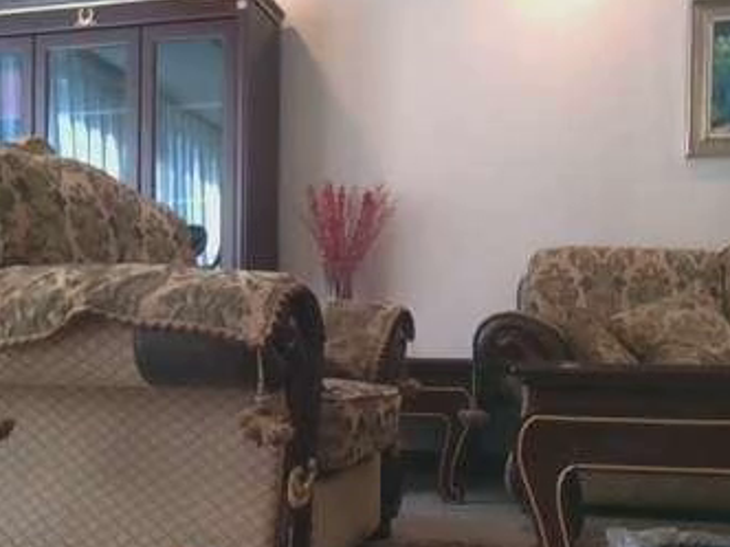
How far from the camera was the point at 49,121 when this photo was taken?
393.9cm

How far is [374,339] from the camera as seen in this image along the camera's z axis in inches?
92.20

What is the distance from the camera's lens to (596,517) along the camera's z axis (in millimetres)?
2601

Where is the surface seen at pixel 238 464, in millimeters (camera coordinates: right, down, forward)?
(-234, 356, 1590)

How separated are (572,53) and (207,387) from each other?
2750mm

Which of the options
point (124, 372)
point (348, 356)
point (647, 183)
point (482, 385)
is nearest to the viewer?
point (124, 372)

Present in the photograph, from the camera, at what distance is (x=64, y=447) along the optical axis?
1.681 metres

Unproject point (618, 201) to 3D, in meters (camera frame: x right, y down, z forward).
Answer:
(1.074, -0.300, 3.698)

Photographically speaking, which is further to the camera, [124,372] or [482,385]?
[482,385]

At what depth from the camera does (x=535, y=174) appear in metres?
3.796

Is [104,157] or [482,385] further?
[104,157]

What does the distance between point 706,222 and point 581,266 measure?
619 millimetres

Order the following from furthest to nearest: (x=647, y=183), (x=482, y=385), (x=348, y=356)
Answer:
1. (x=647, y=183)
2. (x=482, y=385)
3. (x=348, y=356)

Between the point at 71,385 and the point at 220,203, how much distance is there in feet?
7.150

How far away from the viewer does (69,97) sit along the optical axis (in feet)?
12.957

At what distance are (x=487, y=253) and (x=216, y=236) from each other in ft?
3.809

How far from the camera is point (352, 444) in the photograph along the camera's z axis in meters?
1.830

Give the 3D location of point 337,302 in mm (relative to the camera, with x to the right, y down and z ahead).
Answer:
(-77, 87, 2496)

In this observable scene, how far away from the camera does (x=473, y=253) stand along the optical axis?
150.49 inches

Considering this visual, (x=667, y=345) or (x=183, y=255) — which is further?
(x=667, y=345)

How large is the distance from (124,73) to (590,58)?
1.996 meters

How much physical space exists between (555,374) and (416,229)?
2.313m

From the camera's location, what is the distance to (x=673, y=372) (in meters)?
1.545
